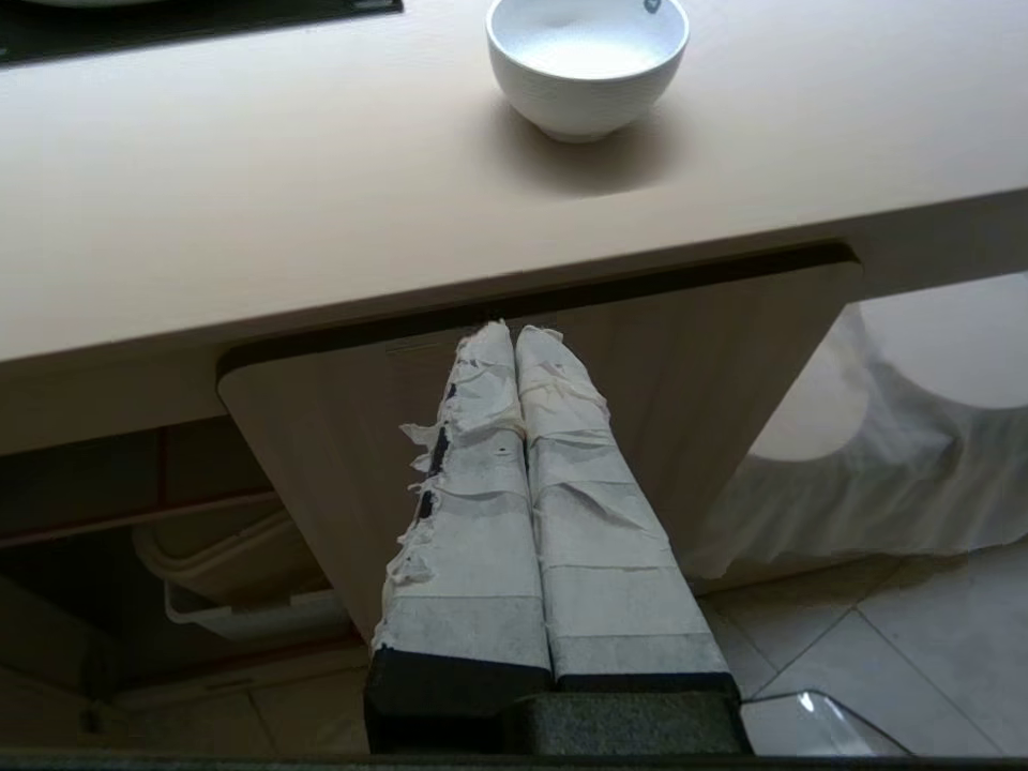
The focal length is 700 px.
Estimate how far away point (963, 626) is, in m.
1.13
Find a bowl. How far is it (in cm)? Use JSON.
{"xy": [585, 51], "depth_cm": 43.9}
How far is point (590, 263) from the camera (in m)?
0.37
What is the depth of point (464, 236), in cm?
38.5
